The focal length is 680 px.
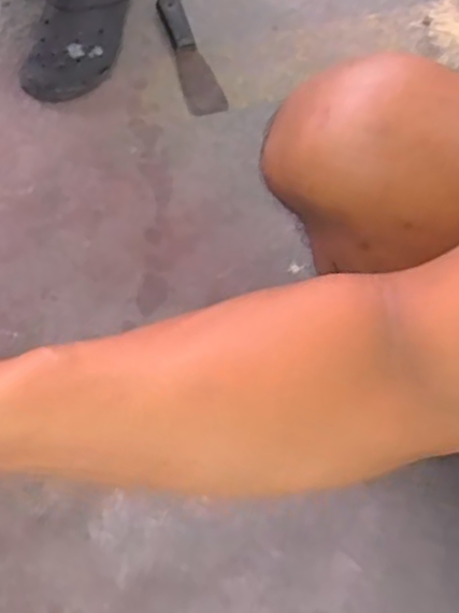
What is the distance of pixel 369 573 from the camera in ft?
2.272

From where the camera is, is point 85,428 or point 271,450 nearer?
point 85,428

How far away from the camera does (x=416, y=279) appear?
0.322 m

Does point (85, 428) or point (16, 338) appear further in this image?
point (16, 338)

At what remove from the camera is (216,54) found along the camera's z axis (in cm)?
87.6

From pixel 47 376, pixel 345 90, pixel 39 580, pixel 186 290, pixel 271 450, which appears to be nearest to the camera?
pixel 47 376

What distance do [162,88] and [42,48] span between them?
160mm

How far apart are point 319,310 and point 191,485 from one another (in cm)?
9.8

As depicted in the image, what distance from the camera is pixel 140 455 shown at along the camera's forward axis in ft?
1.015

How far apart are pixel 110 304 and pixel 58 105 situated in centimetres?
27.4

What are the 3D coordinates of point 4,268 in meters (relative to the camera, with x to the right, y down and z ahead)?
(-0.248, -0.043, 0.733)

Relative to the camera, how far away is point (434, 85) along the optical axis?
37.7 cm

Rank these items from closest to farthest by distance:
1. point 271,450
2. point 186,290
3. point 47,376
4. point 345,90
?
point 47,376
point 271,450
point 345,90
point 186,290

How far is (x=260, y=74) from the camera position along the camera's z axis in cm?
88.1

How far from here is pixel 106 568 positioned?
66.5 cm

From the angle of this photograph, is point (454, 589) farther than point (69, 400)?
Yes

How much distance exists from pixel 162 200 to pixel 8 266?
19.3 cm

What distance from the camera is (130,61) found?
844mm

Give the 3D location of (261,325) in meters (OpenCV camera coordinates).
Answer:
(0.013, 0.007, 0.325)

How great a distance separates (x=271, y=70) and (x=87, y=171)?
290 mm

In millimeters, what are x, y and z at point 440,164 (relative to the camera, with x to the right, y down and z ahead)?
(109, -77, 372)

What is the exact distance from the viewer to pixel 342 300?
333mm

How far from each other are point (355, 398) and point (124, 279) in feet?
1.499
